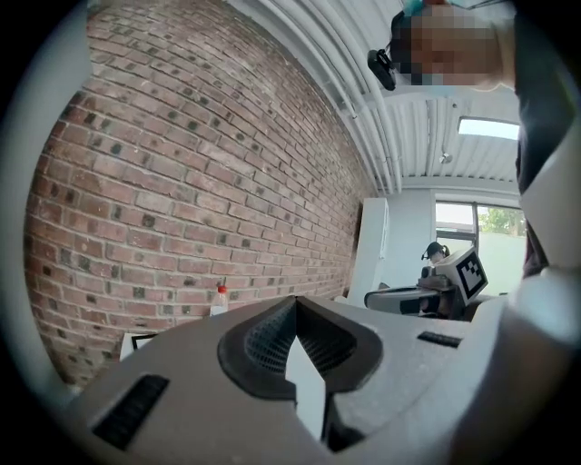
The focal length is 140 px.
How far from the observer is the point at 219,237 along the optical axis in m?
0.477

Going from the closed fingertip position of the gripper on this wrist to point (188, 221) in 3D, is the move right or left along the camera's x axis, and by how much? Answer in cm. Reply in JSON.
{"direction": "left", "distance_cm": 35.6}

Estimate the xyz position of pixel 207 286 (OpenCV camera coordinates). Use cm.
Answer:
(-32.4, 21.4, 45.0)

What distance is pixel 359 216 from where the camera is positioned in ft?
5.332

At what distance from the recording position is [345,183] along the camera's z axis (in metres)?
1.238

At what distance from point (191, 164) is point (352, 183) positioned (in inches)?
56.74

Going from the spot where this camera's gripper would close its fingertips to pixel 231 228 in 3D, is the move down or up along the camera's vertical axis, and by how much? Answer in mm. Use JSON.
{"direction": "up", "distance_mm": 62}

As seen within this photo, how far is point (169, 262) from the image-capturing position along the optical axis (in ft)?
1.152

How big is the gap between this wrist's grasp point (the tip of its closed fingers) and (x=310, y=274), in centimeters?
87.6

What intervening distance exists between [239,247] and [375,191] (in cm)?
262.1

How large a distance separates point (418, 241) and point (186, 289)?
2.953m

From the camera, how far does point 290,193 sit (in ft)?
2.366

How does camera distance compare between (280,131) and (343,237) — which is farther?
(343,237)

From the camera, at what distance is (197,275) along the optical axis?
1.393ft

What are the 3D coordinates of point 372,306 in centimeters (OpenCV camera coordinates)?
(12.1, 11.5, 17.4)

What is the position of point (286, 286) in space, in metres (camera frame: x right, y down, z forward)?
(-0.036, 0.328, 0.764)

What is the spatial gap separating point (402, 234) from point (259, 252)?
2.540 metres

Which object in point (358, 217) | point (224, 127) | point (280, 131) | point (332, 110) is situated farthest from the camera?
point (358, 217)

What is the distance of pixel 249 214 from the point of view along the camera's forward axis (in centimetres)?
56.1

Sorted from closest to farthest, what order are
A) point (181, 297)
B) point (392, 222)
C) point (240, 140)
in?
point (181, 297) < point (240, 140) < point (392, 222)

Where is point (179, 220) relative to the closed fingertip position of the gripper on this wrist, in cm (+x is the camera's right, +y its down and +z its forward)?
(-37.7, -8.7, 26.0)

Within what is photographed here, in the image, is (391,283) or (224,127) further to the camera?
(391,283)

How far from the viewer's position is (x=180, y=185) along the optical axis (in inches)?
14.13

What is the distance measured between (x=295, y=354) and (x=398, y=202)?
2.821 metres

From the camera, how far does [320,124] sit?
0.871 metres

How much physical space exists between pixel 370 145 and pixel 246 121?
159.2 cm

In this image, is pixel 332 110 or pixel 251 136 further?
pixel 332 110
